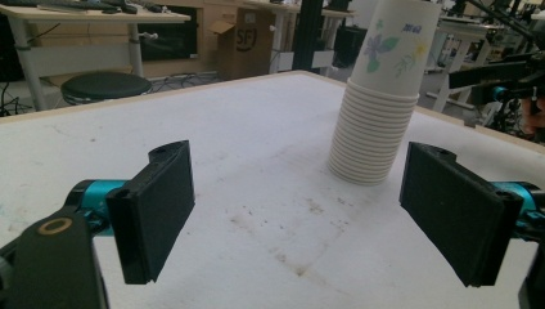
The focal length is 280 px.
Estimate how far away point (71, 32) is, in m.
1.76
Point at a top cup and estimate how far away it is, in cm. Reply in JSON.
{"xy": [392, 58], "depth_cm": 24.6}
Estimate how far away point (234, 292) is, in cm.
17.8
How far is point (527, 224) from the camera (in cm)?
6.9
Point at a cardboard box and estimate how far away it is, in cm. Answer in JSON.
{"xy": [244, 36], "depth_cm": 248.7}
